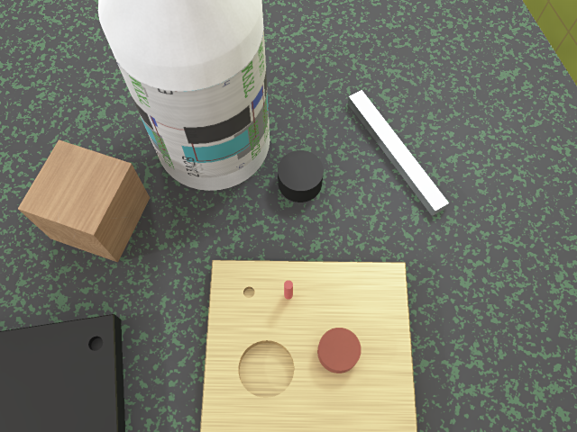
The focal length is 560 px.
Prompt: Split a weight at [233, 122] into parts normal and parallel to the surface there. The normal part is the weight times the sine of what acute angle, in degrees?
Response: 0

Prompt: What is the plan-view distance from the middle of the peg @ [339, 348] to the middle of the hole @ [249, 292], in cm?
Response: 5.0

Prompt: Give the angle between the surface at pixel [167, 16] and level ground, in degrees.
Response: 58

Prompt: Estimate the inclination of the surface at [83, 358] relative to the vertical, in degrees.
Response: 90

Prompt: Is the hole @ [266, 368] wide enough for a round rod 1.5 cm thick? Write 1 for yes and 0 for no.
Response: 1

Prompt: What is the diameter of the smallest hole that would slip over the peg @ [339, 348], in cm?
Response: 1.9

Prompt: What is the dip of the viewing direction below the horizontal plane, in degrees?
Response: 67

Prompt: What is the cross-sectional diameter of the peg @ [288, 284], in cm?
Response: 0.4

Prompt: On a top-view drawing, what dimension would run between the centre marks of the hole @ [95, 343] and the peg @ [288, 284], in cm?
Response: 9.0

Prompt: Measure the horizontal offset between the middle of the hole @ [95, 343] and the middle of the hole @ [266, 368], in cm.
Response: 7.8

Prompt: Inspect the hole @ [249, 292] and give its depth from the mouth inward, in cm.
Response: 0.4

